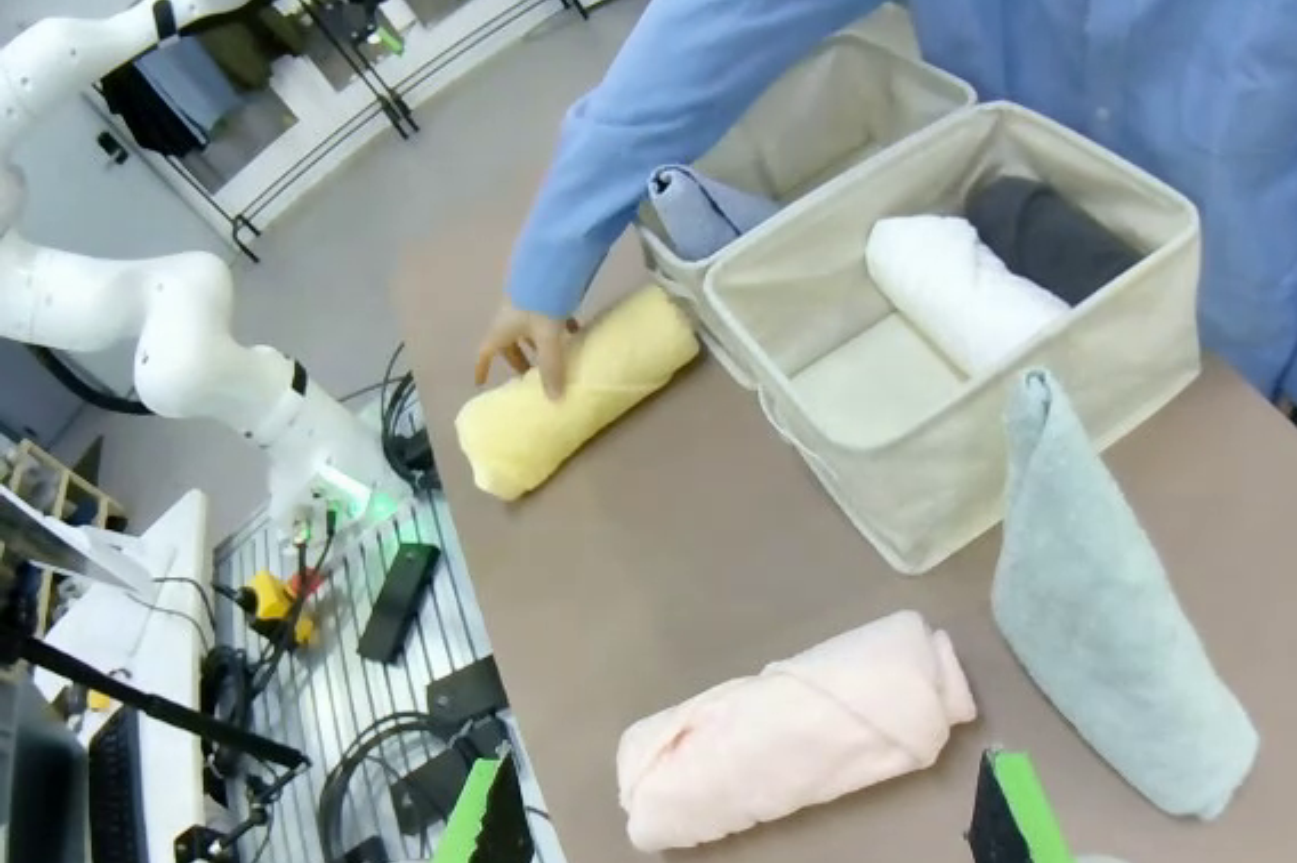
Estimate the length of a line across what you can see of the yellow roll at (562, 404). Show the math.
Physical size ≈ 21.7 cm
Edge pixels: (472, 464), (687, 322)
Size in pixels = √((687 − 472)² + (464 − 322)²) = 258 px
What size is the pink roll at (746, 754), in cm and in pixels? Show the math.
Physical size ≈ 21.3 cm
Edge pixels: (621, 805), (961, 669)
Size in pixels = √((961 − 621)² + (805 − 669)²) = 366 px
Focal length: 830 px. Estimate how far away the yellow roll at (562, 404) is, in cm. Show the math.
Depth = focal length × physical size ÷ size in pixels = 830 × 21.7 ÷ 258 = 69.8 cm
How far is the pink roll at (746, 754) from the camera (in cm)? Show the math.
Depth = focal length × physical size ÷ size in pixels = 830 × 21.3 ÷ 366 = 48.3 cm
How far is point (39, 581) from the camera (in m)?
2.001
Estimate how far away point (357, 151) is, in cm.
380.0
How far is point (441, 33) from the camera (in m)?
3.541
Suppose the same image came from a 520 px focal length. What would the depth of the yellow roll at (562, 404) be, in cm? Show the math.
Depth = focal length × physical size ÷ size in pixels = 520 × 21.7 ÷ 258 = 43.7 cm
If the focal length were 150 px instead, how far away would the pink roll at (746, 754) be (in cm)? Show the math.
Depth = focal length × physical size ÷ size in pixels = 150 × 21.3 ÷ 366 = 8.7 cm
